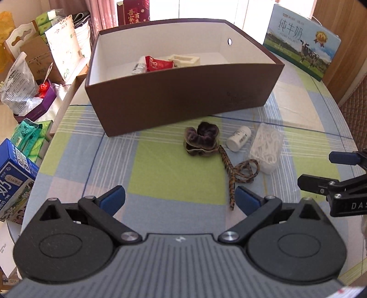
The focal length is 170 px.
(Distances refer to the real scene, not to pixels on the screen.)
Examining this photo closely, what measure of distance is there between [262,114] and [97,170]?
350 millimetres

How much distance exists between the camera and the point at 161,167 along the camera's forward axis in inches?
10.62

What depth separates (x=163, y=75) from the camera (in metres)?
0.218

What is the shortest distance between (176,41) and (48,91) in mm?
781

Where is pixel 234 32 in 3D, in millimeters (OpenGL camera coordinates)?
(142, 300, -365)

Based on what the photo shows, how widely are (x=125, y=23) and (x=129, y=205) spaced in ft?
1.852

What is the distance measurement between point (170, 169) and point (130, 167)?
0.212 feet

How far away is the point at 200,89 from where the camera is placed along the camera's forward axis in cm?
26.3

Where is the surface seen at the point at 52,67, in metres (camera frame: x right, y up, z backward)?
(-0.794, 0.489, -0.753)

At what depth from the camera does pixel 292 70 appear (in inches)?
18.64

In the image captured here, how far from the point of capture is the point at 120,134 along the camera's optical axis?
0.984 feet

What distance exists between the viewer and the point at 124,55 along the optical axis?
39.7cm

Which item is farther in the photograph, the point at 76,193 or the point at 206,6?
the point at 206,6

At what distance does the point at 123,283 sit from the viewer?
3.6cm

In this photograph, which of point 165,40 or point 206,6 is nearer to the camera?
point 165,40

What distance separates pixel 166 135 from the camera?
30.5 centimetres

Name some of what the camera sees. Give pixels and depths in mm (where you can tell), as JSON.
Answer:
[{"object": "small white bottle", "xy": [238, 138], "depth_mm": 276}, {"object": "red packet", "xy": [158, 63], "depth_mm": 351}, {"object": "dark scrunchie", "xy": [202, 139], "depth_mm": 257}, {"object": "blue milk pack", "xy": [14, 179]}, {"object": "cream holder", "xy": [184, 60], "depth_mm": 387}, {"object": "milk carton box", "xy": [300, 39], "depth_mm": 408}]

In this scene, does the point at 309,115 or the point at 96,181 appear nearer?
the point at 96,181
